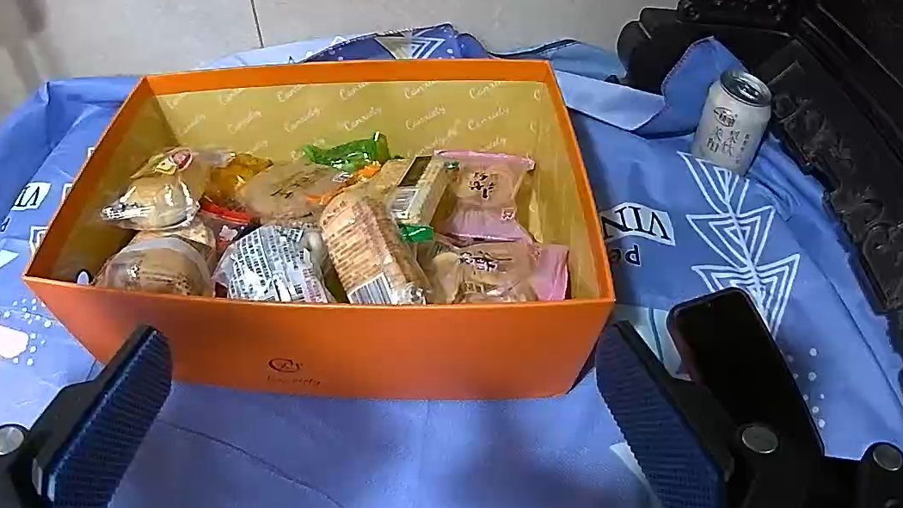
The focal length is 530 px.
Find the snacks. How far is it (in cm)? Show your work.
Pixel: (332, 230)
Edge pixels: (335, 272), (400, 237)
Size in the image = sqrt((400 - 335)**2 + (272 - 237)**2) = 74 px
Real size ~ 4.3 cm
Distance from the camera = focal length * real size / size in the image = 530 * 4.3 / 74 = 30.8 cm
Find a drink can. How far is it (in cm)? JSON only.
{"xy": [732, 122], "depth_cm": 40.0}
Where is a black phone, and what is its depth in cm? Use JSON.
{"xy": [740, 359], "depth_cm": 30.3}
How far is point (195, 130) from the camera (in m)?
0.456
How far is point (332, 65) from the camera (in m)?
0.404
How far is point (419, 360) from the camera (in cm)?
27.4
